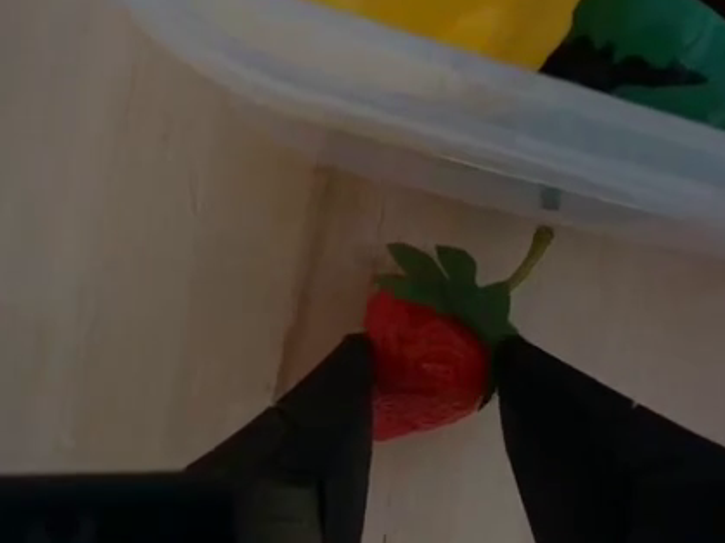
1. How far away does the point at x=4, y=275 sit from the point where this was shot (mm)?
125 millimetres
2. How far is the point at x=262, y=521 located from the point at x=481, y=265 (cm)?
11.2 centimetres
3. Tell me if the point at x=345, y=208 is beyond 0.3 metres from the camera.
no
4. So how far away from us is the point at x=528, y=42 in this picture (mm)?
65 millimetres
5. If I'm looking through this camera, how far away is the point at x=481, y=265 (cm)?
14.6 centimetres
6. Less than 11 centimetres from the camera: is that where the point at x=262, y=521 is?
yes
